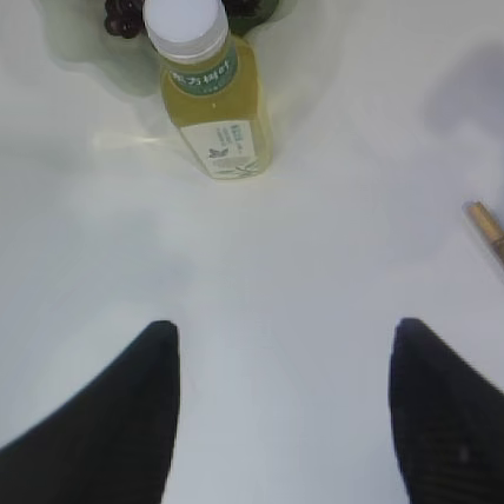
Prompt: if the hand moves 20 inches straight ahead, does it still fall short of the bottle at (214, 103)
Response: Nope

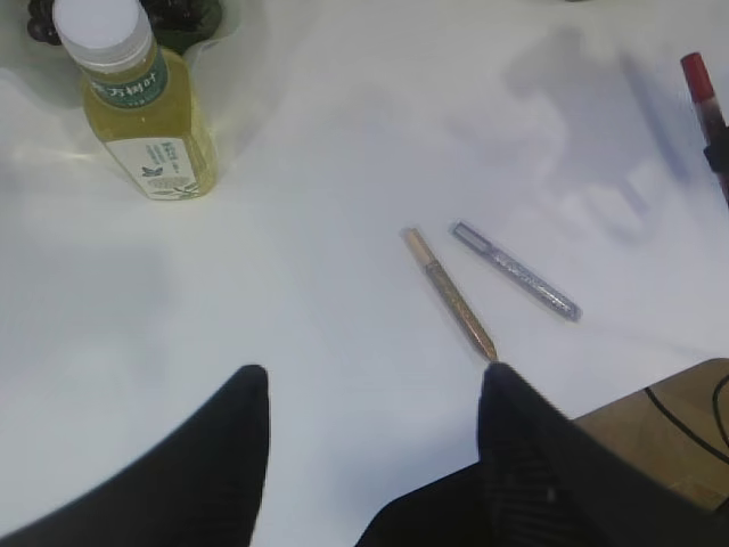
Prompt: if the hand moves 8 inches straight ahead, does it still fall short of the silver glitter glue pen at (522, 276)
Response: Yep

